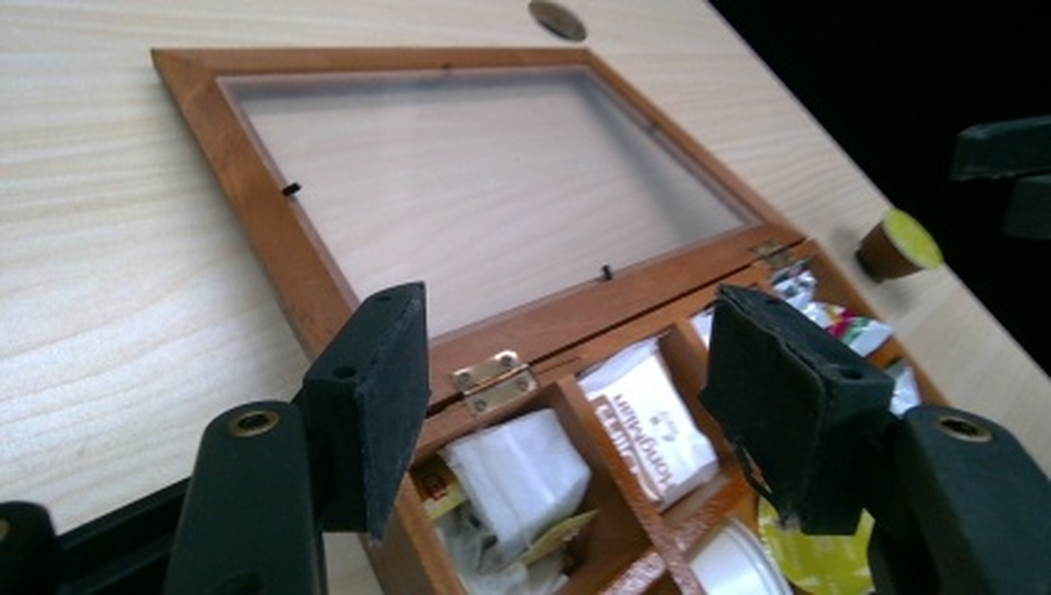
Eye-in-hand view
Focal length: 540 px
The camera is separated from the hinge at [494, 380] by 163 millimetres.
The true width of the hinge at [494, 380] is 14 millimetres.
